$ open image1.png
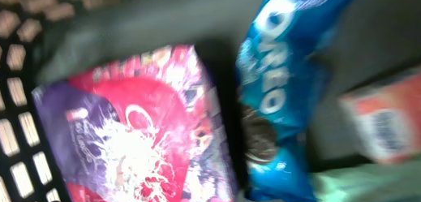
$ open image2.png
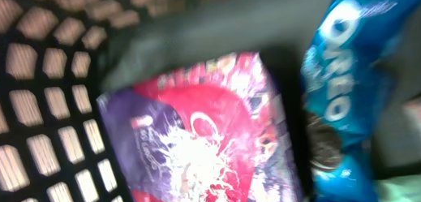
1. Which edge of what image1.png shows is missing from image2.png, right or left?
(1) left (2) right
2
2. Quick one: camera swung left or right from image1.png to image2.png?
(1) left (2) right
1
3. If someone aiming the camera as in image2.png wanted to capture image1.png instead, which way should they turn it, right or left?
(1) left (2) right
2
